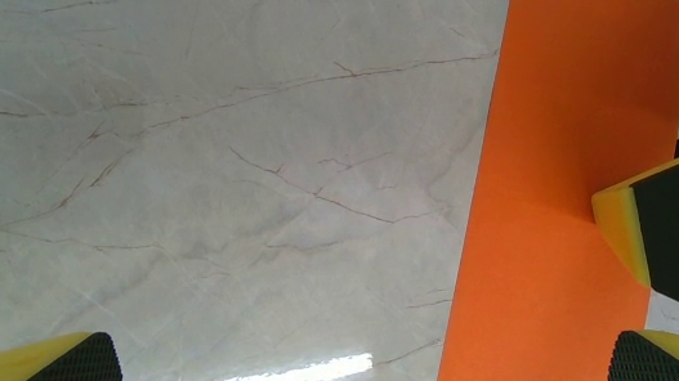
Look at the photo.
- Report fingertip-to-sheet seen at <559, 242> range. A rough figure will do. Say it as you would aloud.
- fourteen centimetres
